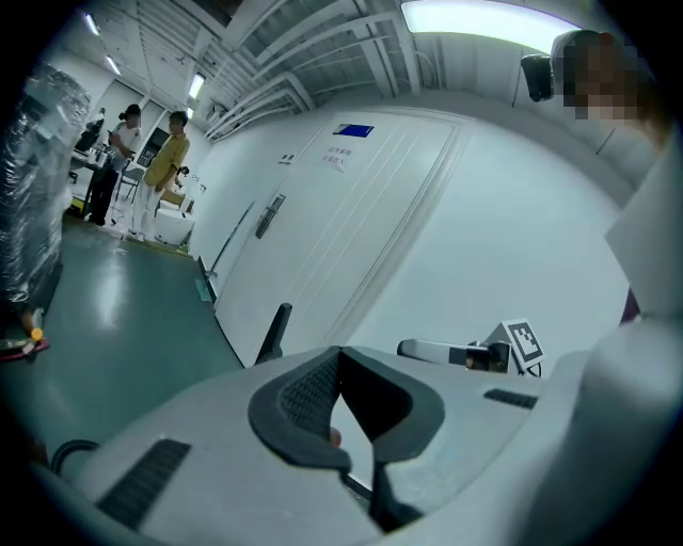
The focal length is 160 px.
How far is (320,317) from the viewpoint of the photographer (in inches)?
29.79

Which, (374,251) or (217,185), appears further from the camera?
(217,185)

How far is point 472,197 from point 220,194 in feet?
8.795

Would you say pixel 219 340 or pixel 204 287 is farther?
pixel 204 287

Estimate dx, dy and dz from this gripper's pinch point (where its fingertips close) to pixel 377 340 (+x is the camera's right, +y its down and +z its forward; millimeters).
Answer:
(140, 236, 522)

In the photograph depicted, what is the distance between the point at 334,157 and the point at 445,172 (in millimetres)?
675

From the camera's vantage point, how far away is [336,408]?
0.624 m

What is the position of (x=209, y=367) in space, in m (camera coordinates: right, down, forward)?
(-0.833, 0.608, 0.760)

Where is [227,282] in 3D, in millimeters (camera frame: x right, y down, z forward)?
(-914, 86, 1141)

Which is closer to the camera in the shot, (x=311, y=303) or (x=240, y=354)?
(x=311, y=303)

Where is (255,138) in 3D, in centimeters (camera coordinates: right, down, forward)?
(-125.9, -196.0, 179.5)

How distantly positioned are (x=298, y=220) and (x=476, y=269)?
3.085 feet

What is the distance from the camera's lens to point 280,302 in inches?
34.38

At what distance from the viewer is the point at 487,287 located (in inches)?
19.61

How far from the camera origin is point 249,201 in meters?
1.335

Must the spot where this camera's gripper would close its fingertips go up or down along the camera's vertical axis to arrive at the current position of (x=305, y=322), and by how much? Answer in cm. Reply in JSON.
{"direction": "down", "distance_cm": 20.6}

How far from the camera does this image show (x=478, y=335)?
0.480m

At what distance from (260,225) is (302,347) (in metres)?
0.852

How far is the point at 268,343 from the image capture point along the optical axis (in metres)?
0.333

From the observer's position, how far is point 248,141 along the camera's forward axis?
1.914 metres

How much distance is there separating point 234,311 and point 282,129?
2.034 m

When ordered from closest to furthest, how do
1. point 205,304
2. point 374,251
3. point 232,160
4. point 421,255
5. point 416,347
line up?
point 416,347, point 421,255, point 374,251, point 205,304, point 232,160

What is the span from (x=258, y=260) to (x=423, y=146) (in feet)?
3.997

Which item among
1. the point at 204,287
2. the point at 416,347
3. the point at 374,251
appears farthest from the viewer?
the point at 204,287

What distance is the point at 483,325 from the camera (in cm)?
47.8

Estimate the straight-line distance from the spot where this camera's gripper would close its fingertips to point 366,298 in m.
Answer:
0.589

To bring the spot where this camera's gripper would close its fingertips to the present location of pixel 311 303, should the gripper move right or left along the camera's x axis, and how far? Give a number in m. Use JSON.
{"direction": "left", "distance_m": 0.161}
